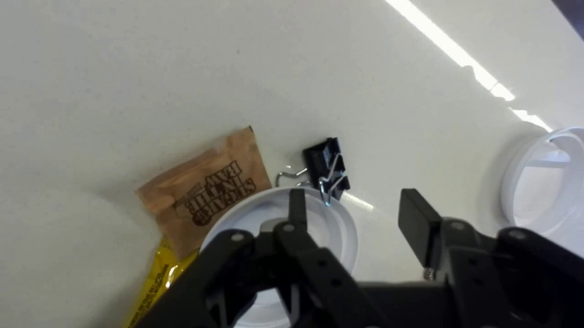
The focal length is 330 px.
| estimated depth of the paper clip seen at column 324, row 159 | 7.3 in |
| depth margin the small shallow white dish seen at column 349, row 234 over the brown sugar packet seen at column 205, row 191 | 1.3 in |
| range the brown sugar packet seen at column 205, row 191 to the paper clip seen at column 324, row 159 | 2.6 in |
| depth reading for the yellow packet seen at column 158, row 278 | 6.5 in |
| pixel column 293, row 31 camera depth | 6.6 in |
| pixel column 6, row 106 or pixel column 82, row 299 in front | Pixel column 6, row 106 |
